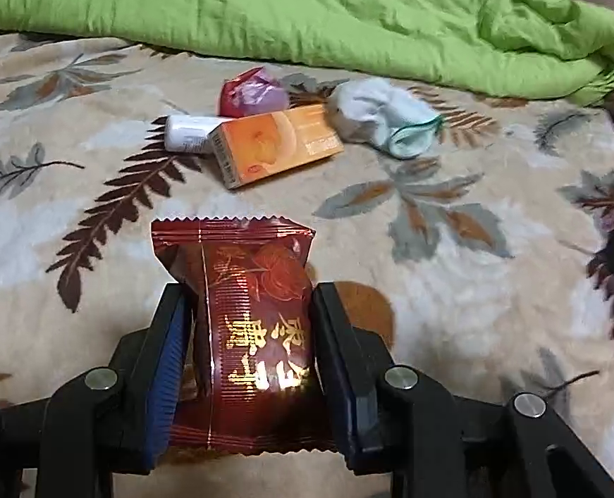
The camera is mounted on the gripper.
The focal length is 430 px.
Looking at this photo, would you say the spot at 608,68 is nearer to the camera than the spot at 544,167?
nope

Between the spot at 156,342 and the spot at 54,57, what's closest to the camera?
the spot at 156,342

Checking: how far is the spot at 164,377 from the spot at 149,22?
19.8 inches

